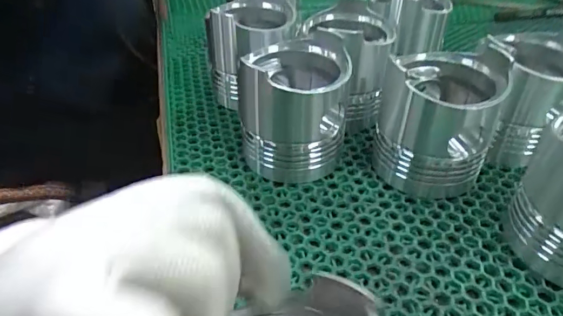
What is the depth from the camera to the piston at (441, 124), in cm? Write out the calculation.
Opposite edges: (441, 51), (441, 198)
Physical span across the view ~ 11.4 cm
Span in the image = 198 - 51 = 147 px
Focal length ~ 430 px
Depth = focal length * physical span / span in the image = 430 * 11.4 / 147 = 33.3 cm
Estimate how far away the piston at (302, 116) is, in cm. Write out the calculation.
Opposite edges: (296, 38), (296, 183)
Physical span across the view ~ 11.5 cm
Span in the image = 183 - 38 = 145 px
Depth = focal length * physical span / span in the image = 430 * 11.5 / 145 = 34.1 cm
